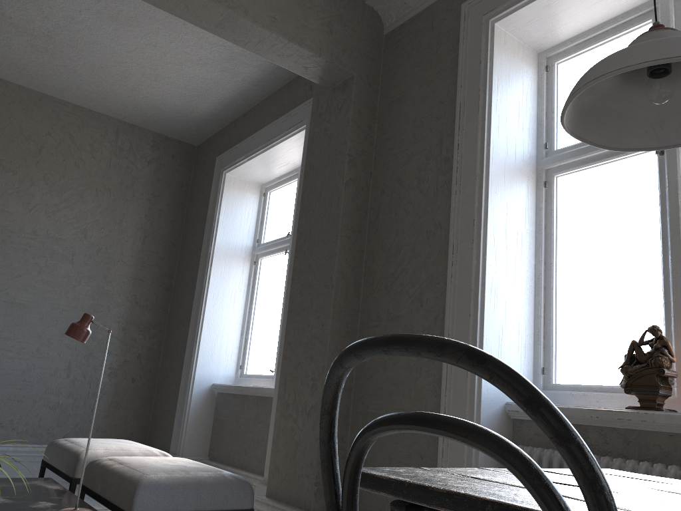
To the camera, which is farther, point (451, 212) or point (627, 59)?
point (451, 212)

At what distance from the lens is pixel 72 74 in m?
4.94

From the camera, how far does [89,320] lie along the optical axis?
2614mm

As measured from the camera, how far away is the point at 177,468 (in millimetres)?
2793

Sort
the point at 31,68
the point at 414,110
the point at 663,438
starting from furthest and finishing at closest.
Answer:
the point at 31,68 > the point at 414,110 > the point at 663,438

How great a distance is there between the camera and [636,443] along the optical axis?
2199 mm

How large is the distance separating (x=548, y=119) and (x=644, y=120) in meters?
1.83

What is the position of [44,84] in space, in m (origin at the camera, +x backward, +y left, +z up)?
(-5.15, 2.81, 1.49)

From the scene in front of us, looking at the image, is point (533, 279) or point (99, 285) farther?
point (99, 285)

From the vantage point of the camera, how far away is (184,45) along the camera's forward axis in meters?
4.38

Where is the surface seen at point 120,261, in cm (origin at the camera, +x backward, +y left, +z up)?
(-551, 230, -6)

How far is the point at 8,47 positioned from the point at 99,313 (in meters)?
2.30

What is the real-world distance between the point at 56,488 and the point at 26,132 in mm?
3439

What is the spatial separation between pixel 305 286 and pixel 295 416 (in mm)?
741

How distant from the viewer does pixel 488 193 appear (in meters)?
2.77

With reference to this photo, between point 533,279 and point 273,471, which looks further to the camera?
point 273,471

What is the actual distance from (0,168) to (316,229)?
323 cm

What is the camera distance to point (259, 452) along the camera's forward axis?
428 cm

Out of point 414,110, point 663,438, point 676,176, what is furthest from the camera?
point 414,110

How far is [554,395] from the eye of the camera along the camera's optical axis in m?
2.68

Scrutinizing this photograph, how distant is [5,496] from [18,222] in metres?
3.01

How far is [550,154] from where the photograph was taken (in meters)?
3.03

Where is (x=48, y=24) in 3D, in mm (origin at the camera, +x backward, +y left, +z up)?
(-4267, 2297, 1669)
